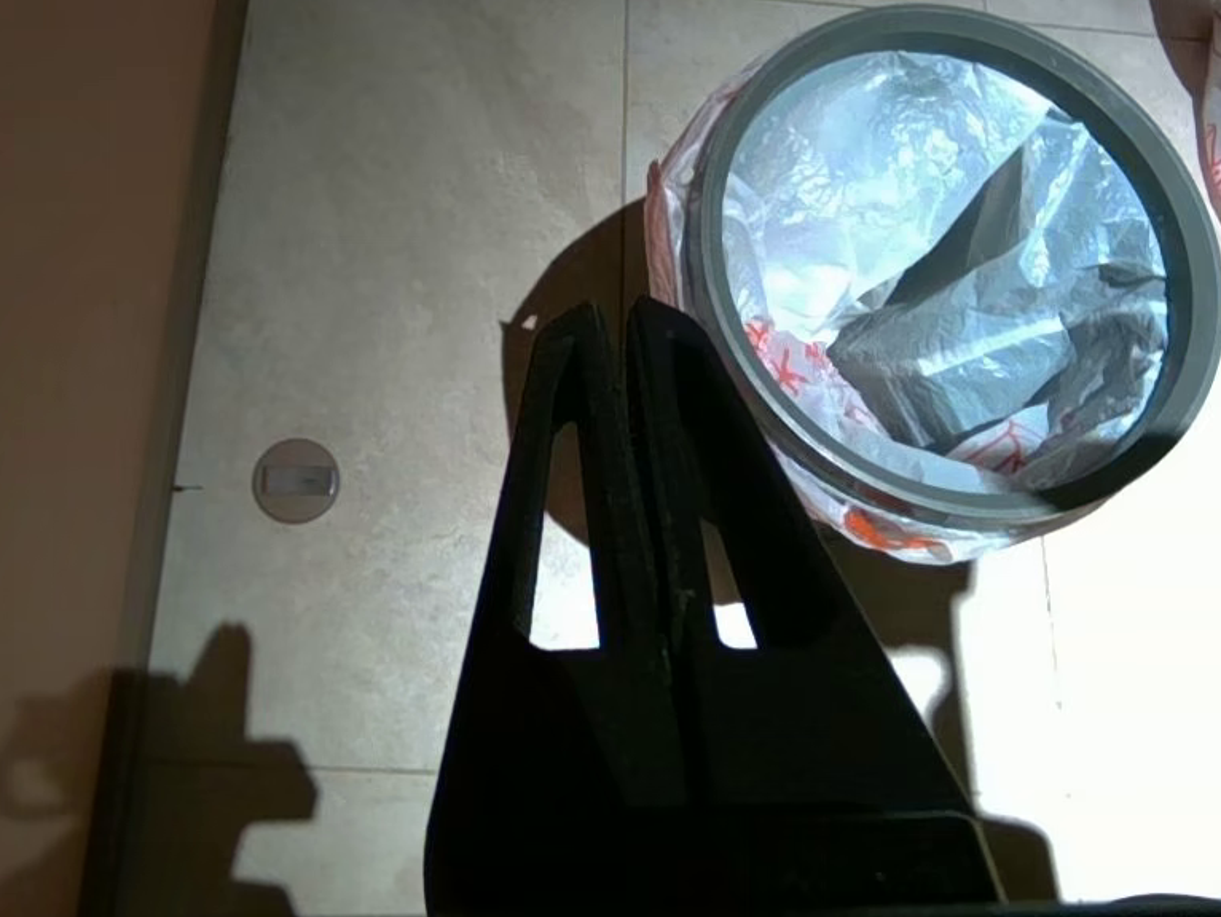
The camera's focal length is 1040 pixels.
Report the depth value at the round floor drain at (297, 480). (in centimeters) Approximately 70 cm.
Measure the width of the round floor drain at (297, 480) from the image. (in centimeters) Approximately 6 cm.
i need the depth for the wrinkled translucent white bag at (893, 163)
(in centimeters) Approximately 54 cm.
